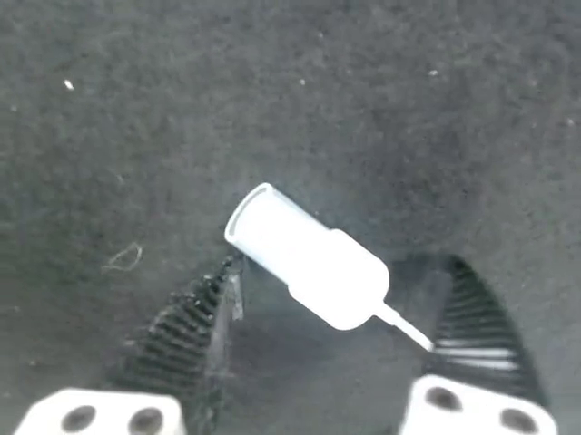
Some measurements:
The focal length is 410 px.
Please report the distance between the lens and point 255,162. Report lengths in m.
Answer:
0.105 metres.
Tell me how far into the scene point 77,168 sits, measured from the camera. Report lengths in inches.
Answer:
3.9 inches.
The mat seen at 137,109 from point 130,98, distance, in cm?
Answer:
0.3 centimetres.
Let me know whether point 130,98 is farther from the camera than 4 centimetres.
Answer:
Yes.
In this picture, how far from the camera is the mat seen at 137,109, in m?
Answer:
0.094 metres.
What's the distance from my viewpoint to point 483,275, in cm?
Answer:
13.8 centimetres.
